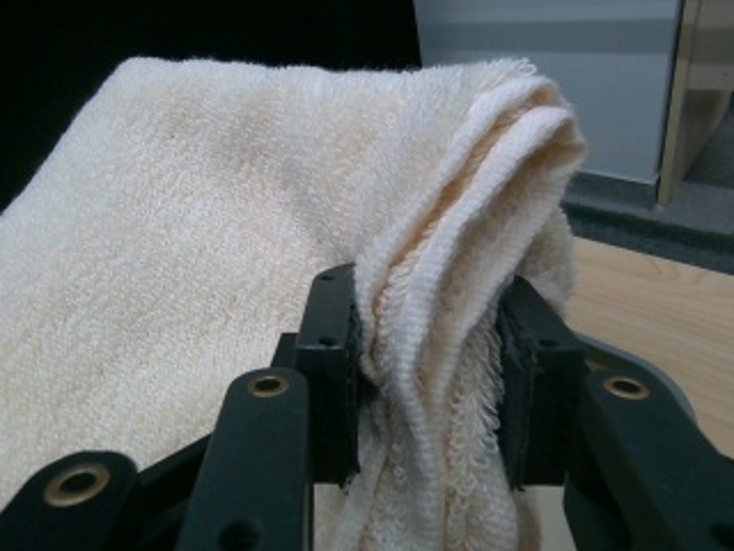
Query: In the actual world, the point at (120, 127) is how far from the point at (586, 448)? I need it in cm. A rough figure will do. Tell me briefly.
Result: approx 12 centimetres
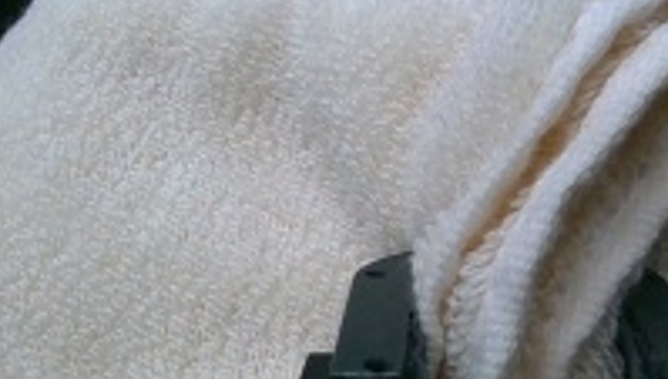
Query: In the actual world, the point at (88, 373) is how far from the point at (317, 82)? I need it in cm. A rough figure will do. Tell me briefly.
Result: approx 5 centimetres
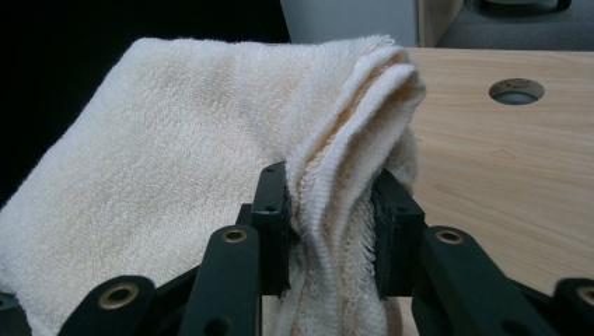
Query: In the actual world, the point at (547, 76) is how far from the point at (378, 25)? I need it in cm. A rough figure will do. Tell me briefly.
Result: approx 124 centimetres
